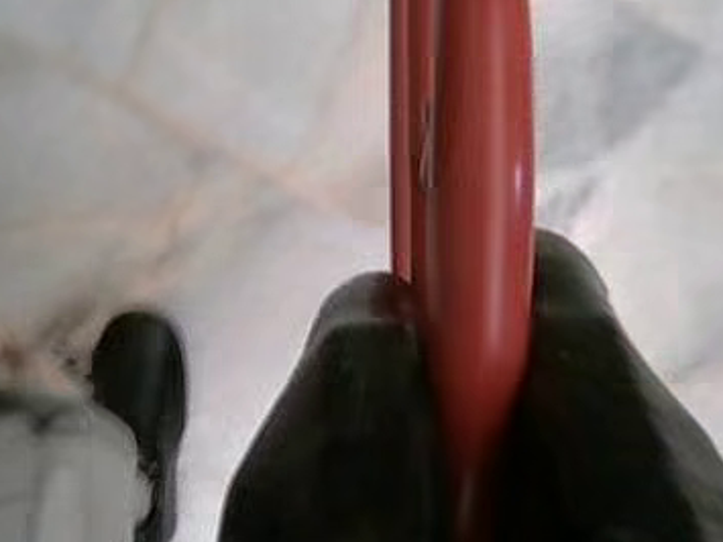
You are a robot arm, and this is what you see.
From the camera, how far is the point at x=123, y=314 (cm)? 62.6 cm
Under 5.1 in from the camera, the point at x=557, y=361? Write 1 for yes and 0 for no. 1
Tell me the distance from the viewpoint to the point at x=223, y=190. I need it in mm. 636 mm
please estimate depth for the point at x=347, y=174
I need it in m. 0.642 m
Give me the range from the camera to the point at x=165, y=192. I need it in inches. 24.9 in
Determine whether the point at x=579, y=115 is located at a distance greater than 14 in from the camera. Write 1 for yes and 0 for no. 1
